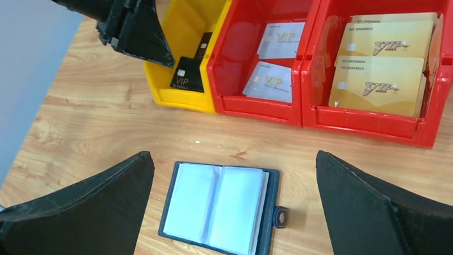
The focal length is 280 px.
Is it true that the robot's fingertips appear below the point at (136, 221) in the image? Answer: no
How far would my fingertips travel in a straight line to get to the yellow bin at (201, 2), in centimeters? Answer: 35.3
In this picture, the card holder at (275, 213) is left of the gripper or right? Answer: right
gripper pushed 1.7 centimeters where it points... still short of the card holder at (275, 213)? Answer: yes
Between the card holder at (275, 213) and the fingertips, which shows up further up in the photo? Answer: the fingertips
